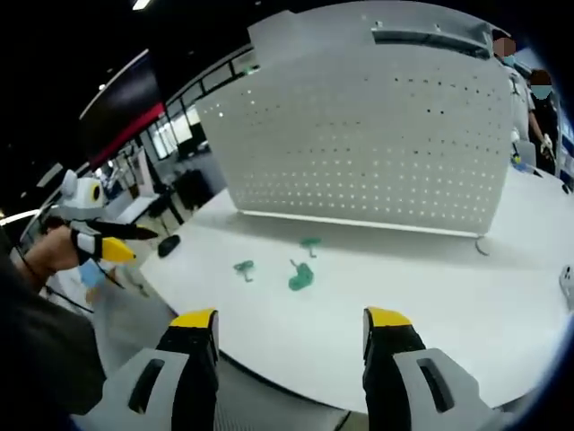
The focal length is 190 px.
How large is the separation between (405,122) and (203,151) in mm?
2830

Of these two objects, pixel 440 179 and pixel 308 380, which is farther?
pixel 440 179

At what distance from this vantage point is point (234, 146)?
1.440ft

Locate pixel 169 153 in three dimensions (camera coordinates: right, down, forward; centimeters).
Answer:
(-330.1, -184.9, 416.9)

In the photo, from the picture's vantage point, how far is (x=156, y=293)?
38.7 centimetres

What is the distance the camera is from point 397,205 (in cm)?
34.8

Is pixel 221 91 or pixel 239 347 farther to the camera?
pixel 221 91

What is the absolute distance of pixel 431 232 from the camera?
0.339 m

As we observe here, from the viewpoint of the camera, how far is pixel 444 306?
0.210m

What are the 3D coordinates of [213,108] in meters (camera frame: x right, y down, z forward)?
(-0.194, -0.284, 0.385)

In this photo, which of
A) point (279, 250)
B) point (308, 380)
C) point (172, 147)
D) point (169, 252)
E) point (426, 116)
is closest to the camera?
point (308, 380)

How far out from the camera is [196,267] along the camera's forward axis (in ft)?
1.438

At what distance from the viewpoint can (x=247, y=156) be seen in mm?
443

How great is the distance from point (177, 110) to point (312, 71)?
18.371 ft

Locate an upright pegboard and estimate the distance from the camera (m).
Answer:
[378, 145], 0.295 m

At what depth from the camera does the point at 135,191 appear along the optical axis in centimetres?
336.4

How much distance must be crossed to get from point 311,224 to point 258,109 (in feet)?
0.969

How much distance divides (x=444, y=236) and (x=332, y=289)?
0.919 feet
